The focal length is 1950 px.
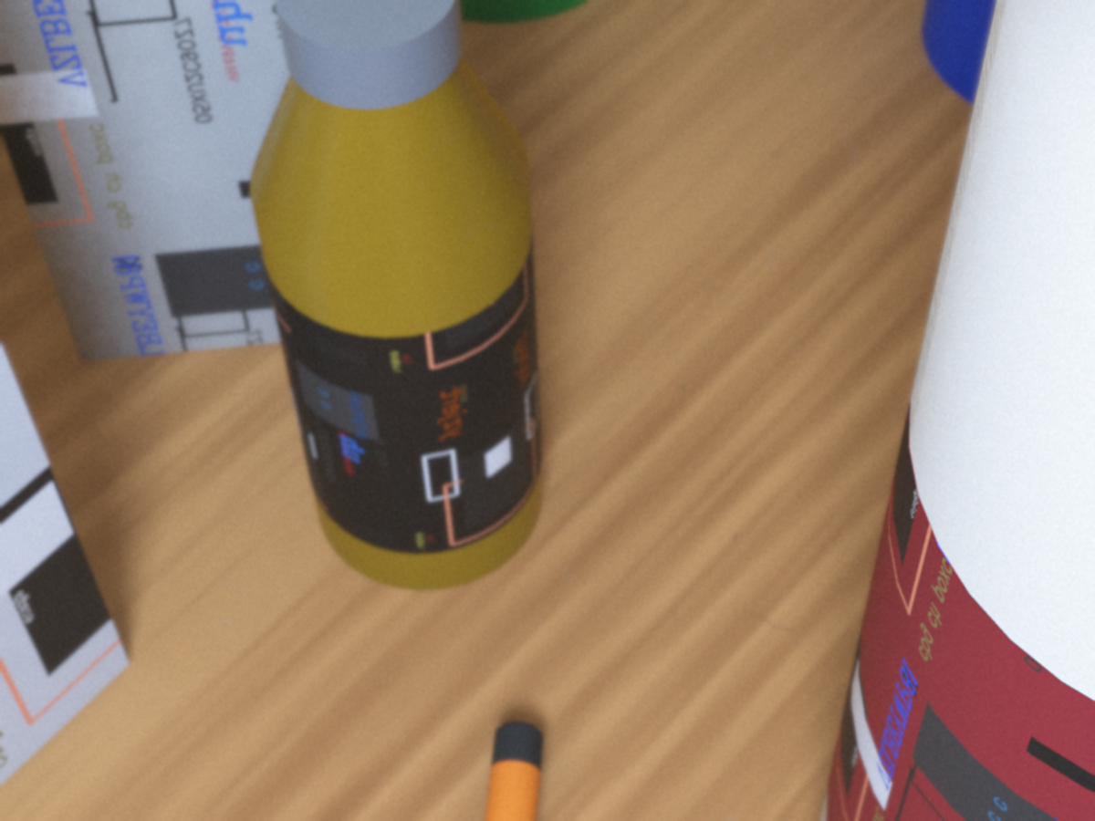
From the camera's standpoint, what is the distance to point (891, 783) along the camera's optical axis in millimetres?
292

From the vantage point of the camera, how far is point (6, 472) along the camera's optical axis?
34.3 centimetres

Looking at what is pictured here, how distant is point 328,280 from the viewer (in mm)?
341

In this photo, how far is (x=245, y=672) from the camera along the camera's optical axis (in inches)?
16.18

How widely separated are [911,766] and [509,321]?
123 mm

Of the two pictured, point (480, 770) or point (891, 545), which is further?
point (480, 770)

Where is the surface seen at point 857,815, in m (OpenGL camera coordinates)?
(0.050, -0.065, -0.315)

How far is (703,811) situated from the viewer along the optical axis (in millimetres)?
390

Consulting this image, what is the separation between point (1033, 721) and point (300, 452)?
234 millimetres

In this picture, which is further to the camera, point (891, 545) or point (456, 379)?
point (456, 379)

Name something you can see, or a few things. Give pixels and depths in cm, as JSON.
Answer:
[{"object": "bottle", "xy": [403, 291], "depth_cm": 34.1}]

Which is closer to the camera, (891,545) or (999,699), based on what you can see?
(999,699)

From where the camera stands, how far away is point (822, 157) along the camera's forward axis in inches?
19.47

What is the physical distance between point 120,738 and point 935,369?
0.746ft

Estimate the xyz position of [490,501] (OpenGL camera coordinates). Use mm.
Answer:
(-12, -19, -402)

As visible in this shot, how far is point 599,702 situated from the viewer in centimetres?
40.5

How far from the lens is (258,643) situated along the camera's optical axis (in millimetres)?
415
